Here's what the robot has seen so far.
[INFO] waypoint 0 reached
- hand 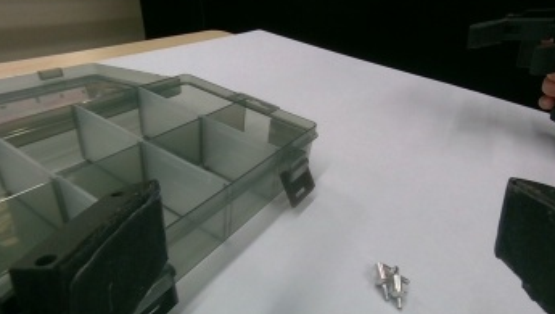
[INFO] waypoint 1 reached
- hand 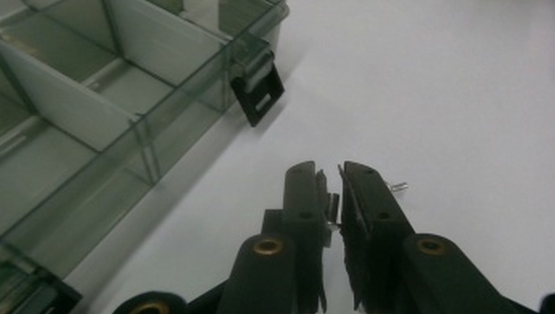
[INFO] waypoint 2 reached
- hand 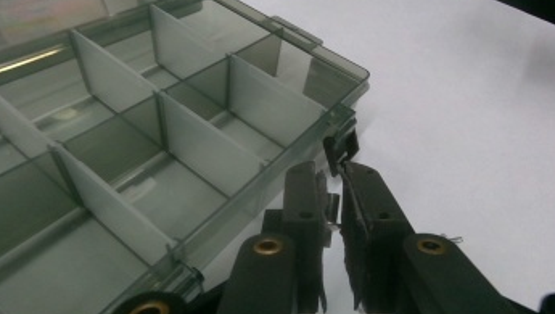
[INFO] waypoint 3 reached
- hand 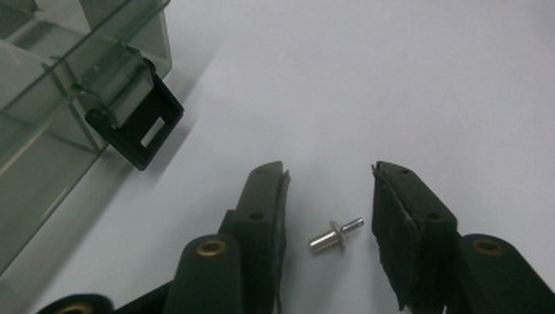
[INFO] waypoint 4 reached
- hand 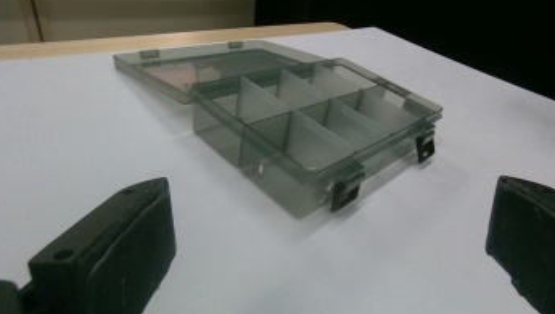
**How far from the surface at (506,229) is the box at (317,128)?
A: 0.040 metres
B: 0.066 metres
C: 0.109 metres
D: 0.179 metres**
D

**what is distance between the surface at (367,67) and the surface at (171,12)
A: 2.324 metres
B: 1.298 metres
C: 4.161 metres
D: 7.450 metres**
B

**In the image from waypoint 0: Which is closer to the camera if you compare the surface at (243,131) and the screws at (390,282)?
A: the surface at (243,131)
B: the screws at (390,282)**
B

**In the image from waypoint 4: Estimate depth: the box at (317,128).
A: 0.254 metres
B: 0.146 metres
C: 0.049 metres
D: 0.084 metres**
A

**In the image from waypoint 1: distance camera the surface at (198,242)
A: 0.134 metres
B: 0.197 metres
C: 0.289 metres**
A

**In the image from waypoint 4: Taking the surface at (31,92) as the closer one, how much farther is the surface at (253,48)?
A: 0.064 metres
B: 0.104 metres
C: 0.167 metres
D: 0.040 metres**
C

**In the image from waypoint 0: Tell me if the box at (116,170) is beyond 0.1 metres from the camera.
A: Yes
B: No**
A

